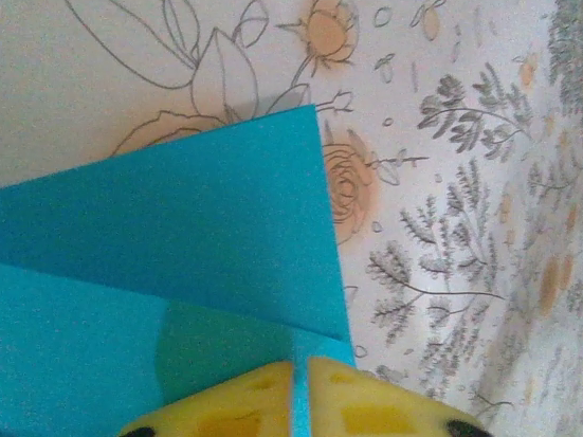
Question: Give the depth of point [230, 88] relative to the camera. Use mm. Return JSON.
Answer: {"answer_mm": 80}

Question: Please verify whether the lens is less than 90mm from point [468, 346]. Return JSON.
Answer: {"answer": false}

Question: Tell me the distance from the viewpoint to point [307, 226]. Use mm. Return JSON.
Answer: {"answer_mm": 96}

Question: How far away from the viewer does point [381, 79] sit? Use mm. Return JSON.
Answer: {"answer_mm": 114}

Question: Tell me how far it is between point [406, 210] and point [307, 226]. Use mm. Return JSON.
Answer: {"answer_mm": 47}

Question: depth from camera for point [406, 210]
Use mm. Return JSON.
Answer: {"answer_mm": 130}

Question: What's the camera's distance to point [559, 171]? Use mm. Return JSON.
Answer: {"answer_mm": 246}

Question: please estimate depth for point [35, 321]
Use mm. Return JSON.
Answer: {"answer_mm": 59}

